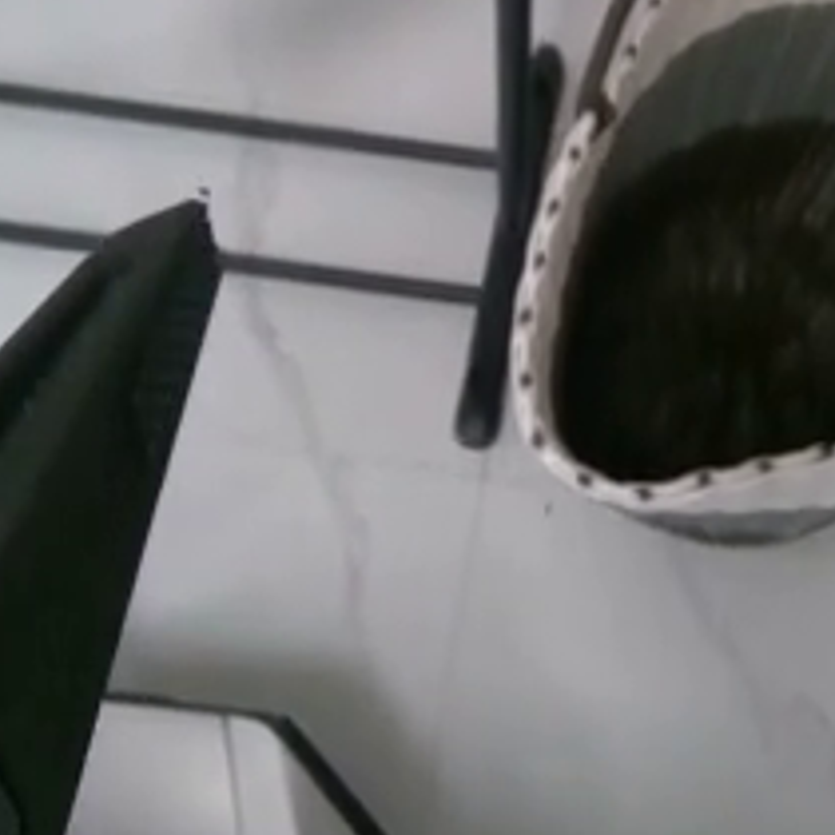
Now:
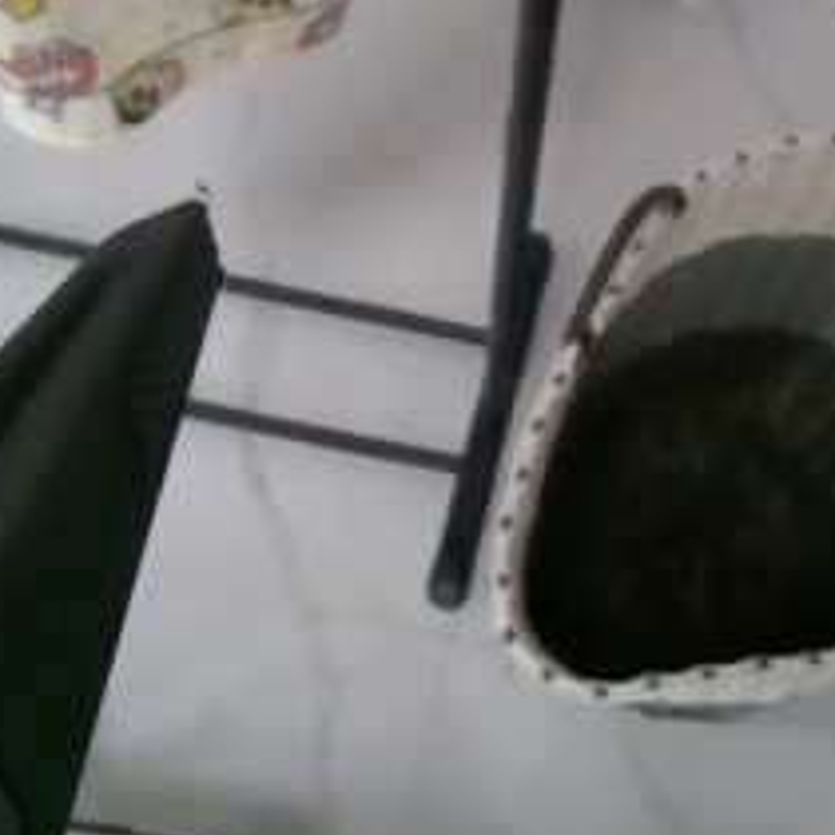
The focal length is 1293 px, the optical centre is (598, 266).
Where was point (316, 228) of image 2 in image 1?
[303, 62]
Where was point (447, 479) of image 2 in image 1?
[465, 312]
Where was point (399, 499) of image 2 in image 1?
[416, 337]
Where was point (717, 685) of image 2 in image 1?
[776, 481]
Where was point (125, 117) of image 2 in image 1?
out of view
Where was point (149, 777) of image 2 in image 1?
[183, 641]
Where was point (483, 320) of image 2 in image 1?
[489, 141]
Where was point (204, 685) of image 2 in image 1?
[225, 545]
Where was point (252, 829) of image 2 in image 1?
[295, 692]
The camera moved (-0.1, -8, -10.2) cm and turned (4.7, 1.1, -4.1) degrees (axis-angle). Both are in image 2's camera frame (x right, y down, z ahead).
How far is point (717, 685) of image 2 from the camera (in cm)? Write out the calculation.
Match in image 1: (776, 481)
Lens distortion: small
With the camera's turn undone = (776, 481) rotated by (-4.7, -1.1, 4.1) degrees = (734, 603)
Shift in y = 603 - 685 = -82 px
Pixels from centre = 603 - 266 = 337 px
Depth = (focal length · move down - pixels from centre · move ahead) / shift = (1293 · (-8) - 337 · (-10.2)) / (-82) = (-10344 - (-3437.4)) / (-82) = -6906.6 / (-82) = 84.2 cm
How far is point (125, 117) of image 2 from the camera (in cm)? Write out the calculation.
Match in image 1: out of view, so can't triangulate
Depth by eye ≈ 74.8 cm
